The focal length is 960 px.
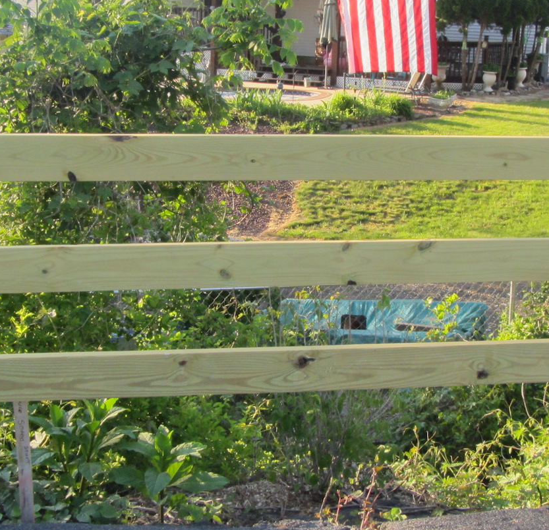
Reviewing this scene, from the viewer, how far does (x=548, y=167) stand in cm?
291

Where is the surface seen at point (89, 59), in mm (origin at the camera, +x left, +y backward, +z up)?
(775, -4004, 862)

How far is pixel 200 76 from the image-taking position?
15.3ft

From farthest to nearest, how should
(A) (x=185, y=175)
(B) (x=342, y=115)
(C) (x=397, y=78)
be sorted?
1. (C) (x=397, y=78)
2. (B) (x=342, y=115)
3. (A) (x=185, y=175)

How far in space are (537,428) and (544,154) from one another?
199cm

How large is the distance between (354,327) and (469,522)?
314cm

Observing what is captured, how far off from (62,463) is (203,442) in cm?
53

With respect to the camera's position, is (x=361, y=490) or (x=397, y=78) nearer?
(x=361, y=490)

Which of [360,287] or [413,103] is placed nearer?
[360,287]

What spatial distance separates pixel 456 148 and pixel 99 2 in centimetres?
253

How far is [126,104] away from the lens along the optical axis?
4.40 m

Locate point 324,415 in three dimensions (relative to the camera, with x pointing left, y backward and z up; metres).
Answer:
(-0.21, -4.02, -0.62)

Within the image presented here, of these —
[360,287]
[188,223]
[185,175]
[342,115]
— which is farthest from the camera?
[342,115]

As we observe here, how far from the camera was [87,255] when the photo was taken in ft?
9.11

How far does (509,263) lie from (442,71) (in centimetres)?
2134

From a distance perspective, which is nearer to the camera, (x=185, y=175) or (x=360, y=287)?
(x=185, y=175)

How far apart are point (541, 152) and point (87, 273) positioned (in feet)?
4.61

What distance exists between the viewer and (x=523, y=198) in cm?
1250

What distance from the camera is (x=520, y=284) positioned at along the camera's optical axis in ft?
26.6

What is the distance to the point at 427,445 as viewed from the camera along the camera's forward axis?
4.70 metres

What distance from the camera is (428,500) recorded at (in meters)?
3.46

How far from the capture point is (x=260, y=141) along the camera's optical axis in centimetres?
278

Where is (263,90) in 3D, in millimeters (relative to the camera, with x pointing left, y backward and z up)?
(204, -18494, 3386)
